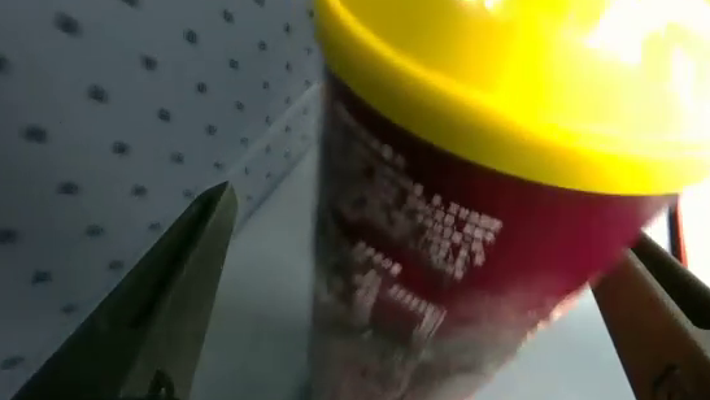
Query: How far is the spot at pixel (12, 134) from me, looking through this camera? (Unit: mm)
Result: roughly 135mm
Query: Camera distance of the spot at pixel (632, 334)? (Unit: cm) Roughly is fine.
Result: roughly 9cm
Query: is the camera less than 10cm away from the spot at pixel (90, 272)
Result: no
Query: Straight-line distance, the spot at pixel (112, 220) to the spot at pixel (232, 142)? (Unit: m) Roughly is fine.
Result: roughly 0.08m
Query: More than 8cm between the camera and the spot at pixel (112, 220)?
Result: yes
